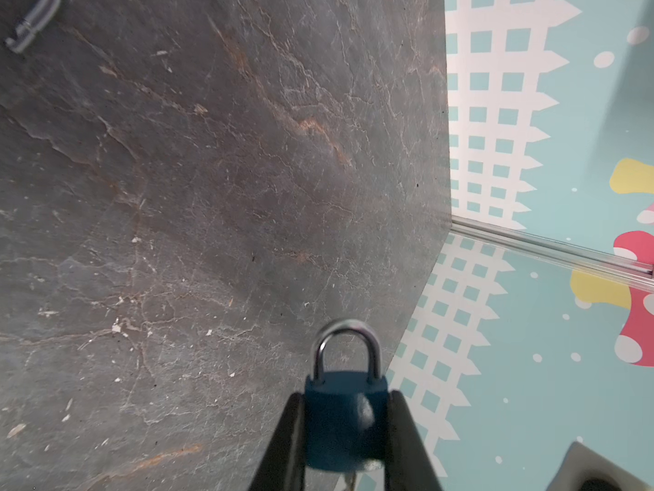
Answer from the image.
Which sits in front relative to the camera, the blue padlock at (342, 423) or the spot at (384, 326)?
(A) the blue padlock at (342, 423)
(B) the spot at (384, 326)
(A)
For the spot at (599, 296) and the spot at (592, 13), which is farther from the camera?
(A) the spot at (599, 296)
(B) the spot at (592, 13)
(A)
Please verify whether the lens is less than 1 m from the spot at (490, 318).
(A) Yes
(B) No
(A)
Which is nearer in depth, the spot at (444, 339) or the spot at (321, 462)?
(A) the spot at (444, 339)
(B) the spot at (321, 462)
(B)
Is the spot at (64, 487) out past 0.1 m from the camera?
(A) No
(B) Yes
(B)
